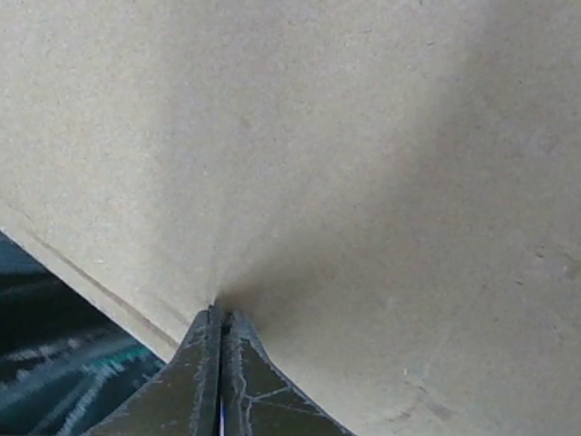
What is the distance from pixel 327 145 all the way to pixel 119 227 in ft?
0.177

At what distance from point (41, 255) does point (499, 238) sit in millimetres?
111

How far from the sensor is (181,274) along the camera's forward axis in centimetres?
14.7

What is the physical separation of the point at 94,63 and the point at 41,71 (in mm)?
15

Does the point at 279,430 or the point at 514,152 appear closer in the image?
the point at 279,430

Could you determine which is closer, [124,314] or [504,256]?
[504,256]

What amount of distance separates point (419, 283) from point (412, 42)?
4.9cm

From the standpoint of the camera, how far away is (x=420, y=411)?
0.477ft

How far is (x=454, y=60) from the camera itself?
123mm

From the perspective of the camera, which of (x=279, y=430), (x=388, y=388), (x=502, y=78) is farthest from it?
(x=388, y=388)

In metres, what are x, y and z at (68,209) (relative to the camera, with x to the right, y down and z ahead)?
(-0.055, -0.002, 0.150)

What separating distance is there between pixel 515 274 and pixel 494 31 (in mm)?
47

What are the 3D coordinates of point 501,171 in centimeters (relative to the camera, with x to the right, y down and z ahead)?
(4.0, -0.9, 12.5)

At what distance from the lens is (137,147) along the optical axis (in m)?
0.141

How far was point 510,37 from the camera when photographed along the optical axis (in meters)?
0.121

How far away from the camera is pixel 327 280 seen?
0.139m

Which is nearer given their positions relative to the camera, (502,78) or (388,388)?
(502,78)

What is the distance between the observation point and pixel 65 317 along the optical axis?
194 millimetres

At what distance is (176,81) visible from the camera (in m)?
0.135

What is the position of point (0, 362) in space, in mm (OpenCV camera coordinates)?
(-80, 40, 164)

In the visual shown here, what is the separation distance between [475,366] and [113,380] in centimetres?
10.4

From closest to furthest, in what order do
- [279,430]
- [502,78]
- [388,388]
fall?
[279,430], [502,78], [388,388]

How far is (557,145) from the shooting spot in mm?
122
